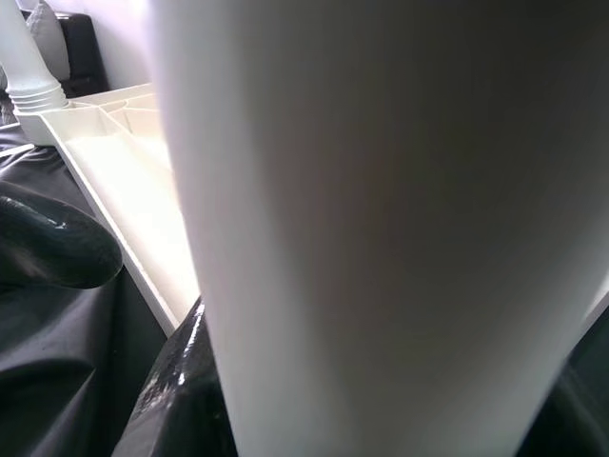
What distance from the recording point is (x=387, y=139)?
0.043m

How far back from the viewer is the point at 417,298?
51 mm

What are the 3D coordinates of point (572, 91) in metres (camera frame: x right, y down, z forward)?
(0.029, -0.014, 0.041)

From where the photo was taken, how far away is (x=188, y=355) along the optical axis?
0.214 ft

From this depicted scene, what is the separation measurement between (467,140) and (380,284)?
0.81 inches

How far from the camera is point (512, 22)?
3.8 cm

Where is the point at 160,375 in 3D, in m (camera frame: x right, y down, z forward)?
(-0.024, 0.026, 0.064)

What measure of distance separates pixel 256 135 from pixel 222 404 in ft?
0.148

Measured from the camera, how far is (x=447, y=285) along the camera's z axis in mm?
50

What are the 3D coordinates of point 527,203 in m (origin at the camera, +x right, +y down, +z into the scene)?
(0.027, -0.002, 0.046)

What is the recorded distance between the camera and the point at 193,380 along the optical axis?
0.062m

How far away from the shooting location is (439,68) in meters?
0.040

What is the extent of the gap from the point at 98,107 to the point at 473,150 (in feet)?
1.494

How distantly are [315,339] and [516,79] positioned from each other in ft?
0.133

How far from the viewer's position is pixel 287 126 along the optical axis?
45 millimetres

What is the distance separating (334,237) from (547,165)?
2.6cm

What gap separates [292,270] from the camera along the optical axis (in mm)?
52
